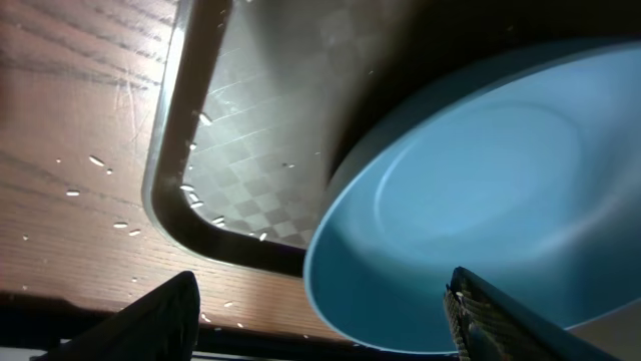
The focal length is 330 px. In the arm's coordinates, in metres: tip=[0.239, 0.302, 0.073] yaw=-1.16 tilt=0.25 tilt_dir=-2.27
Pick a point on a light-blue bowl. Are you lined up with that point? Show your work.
Light-blue bowl: at (488, 184)
Where the gripper would land: (299, 146)
Gap right in the image ≈ 0.108 m
Gap up in the image ≈ -0.031 m
Image right, in the arm's axes = (cos(yaw), sin(yaw)) = (cos(-1.16), sin(-1.16)) = (0.399, -0.917)
Image up, in the arm's axes = (-sin(yaw), cos(yaw)) = (0.917, 0.399)
Move = gap right × image right + gap up × image up = 0.108 × (0.399, -0.917) + (-0.031) × (0.917, 0.399) = (0.015, -0.111) m
Goal = tip + move = (0.239, 0.302) + (0.015, -0.111) = (0.254, 0.191) m
Distance to move = √(0.015² + (-0.111)²) = 0.112 m
Lined up (within 0.02 m)? 0.112 ≥ 0.02, so no
